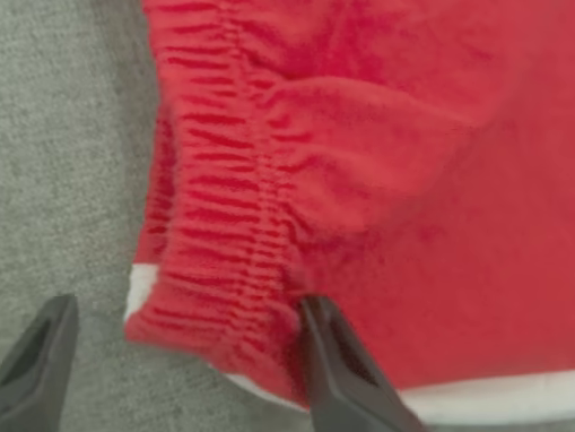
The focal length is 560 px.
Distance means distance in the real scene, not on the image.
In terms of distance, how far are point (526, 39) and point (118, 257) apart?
0.10 meters

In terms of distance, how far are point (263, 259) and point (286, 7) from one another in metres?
0.05

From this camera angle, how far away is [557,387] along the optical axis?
12.9cm

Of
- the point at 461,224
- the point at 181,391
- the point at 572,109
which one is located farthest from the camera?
the point at 572,109

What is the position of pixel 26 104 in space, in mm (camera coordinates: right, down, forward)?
(-49, -21, 99)

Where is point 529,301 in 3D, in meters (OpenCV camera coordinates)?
(0.052, 0.019, 0.130)

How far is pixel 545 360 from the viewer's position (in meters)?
0.13

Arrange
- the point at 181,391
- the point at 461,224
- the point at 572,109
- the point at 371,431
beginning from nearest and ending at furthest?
the point at 371,431 < the point at 181,391 < the point at 461,224 < the point at 572,109

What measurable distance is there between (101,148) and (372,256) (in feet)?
0.19

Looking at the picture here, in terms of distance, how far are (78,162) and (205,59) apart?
0.03 metres

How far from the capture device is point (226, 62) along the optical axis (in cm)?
9.7

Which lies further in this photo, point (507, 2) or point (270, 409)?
point (507, 2)

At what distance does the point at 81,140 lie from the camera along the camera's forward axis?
10.1cm

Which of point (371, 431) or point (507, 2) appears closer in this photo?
point (371, 431)

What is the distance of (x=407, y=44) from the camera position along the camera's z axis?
0.397 feet

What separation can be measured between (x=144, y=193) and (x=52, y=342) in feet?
0.11

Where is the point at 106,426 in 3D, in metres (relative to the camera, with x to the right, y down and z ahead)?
(-0.031, 0.037, 0.091)

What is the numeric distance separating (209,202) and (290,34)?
0.04m

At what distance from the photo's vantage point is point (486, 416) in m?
0.12

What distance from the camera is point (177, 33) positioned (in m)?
0.10

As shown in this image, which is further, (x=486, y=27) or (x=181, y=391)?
(x=486, y=27)

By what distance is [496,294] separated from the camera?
0.418 ft

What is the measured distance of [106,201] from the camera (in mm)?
100
